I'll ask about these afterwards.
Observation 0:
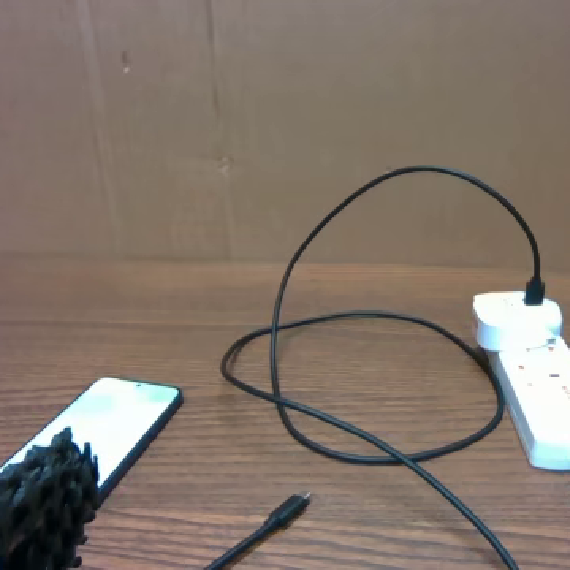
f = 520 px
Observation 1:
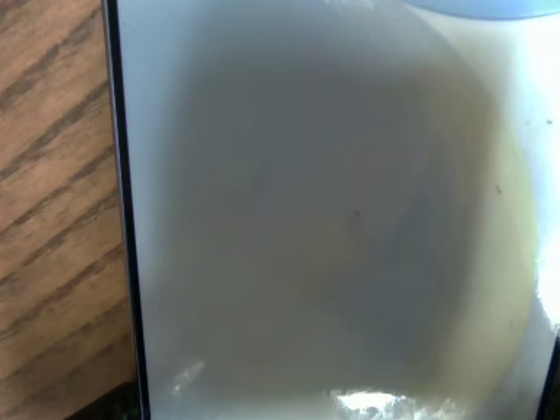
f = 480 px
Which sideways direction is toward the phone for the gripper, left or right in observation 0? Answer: left
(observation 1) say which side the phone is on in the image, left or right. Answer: right
